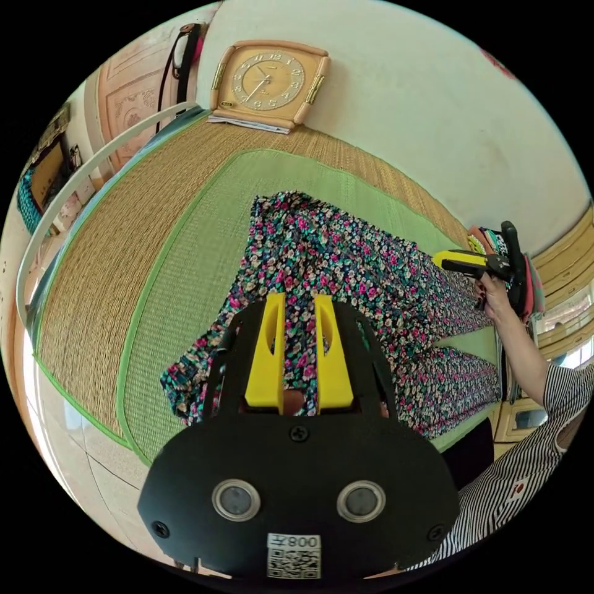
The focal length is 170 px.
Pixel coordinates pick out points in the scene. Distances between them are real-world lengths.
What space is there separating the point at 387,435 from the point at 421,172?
3.529 feet

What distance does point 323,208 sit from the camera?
0.34 meters

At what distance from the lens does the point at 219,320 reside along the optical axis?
0.23 metres

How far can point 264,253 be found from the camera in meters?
0.27

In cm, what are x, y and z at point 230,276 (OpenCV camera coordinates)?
(-10.6, -4.1, 25.3)

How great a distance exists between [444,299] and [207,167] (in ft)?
2.32

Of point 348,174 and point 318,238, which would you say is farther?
point 348,174

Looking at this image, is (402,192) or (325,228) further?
(402,192)

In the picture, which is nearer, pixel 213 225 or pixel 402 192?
pixel 213 225

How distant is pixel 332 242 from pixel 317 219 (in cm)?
5.8

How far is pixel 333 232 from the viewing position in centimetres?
33.0

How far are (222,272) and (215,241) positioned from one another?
0.198 ft

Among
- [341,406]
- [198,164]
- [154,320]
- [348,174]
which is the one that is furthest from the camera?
[348,174]

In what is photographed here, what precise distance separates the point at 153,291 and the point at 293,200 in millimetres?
295

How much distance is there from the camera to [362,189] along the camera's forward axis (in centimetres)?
43.1

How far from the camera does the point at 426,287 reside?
381mm

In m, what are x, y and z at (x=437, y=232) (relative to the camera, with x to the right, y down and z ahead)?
(0.525, -0.270, 0.513)

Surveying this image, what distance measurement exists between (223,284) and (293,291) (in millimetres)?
107

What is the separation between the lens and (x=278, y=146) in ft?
1.31

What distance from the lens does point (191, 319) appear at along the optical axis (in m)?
0.22

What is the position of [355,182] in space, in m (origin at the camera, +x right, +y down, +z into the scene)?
(0.165, -0.356, 0.432)

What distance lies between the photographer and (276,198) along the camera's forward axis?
29.3 centimetres

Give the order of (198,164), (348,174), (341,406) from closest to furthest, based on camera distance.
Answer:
(341,406) < (198,164) < (348,174)
